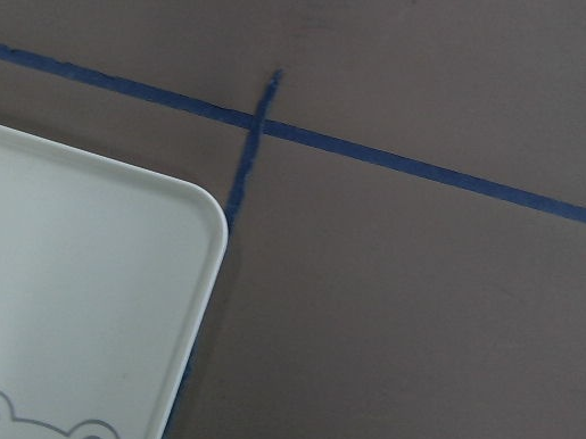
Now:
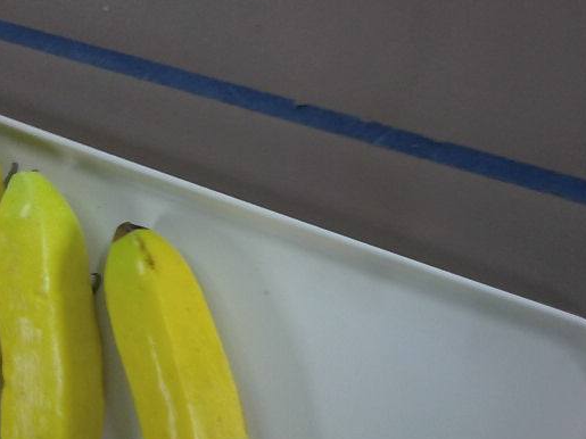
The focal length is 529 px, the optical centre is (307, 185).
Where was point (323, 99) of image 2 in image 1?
[30, 46]
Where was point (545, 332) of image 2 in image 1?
[176, 197]
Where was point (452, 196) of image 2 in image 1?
[120, 112]
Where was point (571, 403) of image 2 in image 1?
[193, 240]
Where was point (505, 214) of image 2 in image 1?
[155, 124]
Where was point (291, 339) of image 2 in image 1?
[7, 214]
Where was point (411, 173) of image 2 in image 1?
[92, 97]
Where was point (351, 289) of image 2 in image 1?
[49, 177]
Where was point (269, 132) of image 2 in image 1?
out of view
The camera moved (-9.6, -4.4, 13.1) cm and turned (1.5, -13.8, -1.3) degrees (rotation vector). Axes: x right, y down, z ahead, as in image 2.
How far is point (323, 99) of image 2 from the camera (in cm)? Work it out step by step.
Match in image 1: (30, 46)
Lens distortion: small
Corrected for the turn = (30, 46) rotated by (-1.5, 13.8, 1.3) degrees = (181, 68)
Disparity in x = 181 - 323 = -142 px
Pixels from centre = 181 - 307 = -126 px
Depth = (focal length × move right - pixels from centre × move ahead) / disparity = (529 × (-9.6) - (-126) × 13.1) / (-142) = (-5078.4 - (-1650.6)) / (-142) = -3427.8 / (-142) = 24.1 cm
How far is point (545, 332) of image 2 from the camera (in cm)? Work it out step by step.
Match in image 1: (176, 197)
Lens distortion: small
Corrected for the turn = (176, 197) rotated by (-1.5, 13.8, 1.3) degrees = (306, 209)
Disparity in x = 306 - 545 = -239 px
Pixels from centre = 306 - 307 = -1 px
Depth = (focal length × move right - pixels from centre × move ahead) / disparity = (529 × (-9.6) - (-1) × 13.1) / (-239) = (-5078.4 - (-13.1)) / (-239) = -5065.3 / (-239) = 21.2 cm
